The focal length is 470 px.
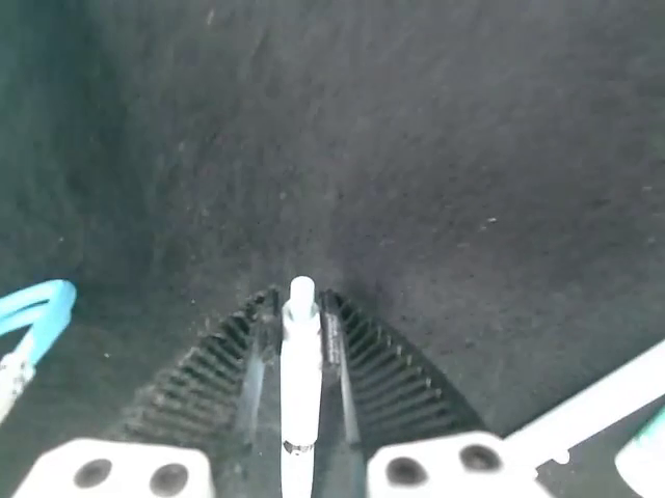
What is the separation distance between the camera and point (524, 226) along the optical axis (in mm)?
140

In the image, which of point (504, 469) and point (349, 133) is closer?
point (504, 469)

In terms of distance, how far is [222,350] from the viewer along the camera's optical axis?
10.6 cm

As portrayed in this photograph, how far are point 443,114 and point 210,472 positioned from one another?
4.00 inches

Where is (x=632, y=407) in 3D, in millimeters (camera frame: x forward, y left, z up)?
(163, -106, -57)

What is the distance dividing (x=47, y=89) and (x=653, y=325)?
0.640ft

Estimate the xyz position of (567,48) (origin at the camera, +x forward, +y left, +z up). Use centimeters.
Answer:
(11.9, -6.1, 4.9)

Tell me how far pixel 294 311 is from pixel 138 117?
69 millimetres

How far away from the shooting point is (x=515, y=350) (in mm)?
158

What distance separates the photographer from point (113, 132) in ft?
0.436

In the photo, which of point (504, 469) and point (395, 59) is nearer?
point (504, 469)

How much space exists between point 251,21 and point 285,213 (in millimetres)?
52

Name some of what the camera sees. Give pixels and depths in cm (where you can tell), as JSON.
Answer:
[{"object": "teal strap", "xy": [32, 311]}, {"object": "pen", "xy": [301, 354], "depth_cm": 12.5}, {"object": "white rod", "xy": [597, 407], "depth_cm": 16.4}]

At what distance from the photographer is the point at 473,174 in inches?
5.28

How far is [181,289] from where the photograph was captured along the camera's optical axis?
0.154m

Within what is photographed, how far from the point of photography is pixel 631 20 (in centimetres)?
11.5

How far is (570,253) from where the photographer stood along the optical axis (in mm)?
143

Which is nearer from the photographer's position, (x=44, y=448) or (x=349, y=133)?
(x=349, y=133)
